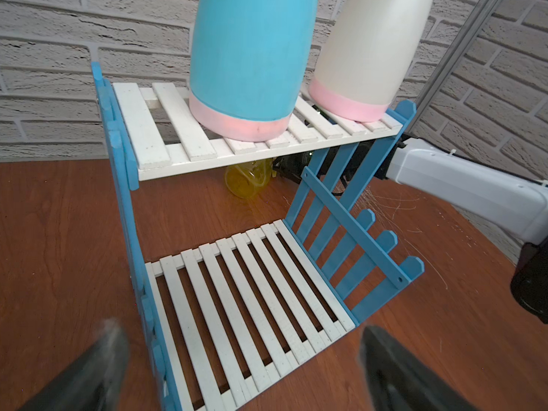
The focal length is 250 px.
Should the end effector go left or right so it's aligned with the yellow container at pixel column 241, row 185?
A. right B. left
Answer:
B
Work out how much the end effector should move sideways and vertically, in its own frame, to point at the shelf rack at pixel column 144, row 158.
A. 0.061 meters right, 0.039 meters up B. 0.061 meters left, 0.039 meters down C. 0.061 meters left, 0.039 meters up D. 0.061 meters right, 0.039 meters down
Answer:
C
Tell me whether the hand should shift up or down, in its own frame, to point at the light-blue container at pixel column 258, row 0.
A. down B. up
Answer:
B
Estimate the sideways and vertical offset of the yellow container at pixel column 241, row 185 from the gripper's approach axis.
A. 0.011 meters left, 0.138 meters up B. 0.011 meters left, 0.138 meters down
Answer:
B
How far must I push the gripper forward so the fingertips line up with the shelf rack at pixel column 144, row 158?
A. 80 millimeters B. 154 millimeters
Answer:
A
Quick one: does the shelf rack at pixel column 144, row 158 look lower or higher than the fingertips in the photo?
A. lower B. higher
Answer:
B
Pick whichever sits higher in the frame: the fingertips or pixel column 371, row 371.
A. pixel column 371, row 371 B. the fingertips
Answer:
B
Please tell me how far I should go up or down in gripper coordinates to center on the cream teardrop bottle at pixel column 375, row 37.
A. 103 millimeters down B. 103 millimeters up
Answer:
B
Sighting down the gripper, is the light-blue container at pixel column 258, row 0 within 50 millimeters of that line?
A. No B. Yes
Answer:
A
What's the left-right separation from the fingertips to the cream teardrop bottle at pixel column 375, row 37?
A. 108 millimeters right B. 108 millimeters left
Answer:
A
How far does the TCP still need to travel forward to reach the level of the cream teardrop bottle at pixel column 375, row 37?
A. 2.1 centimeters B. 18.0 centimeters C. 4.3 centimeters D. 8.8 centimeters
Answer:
B
